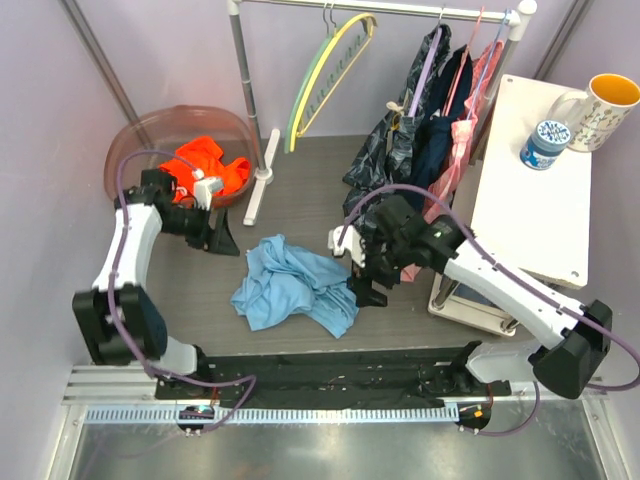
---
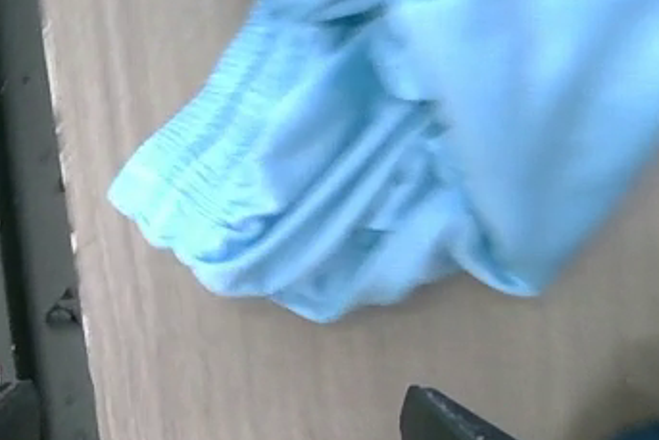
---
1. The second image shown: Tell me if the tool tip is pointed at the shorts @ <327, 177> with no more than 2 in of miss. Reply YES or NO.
NO.
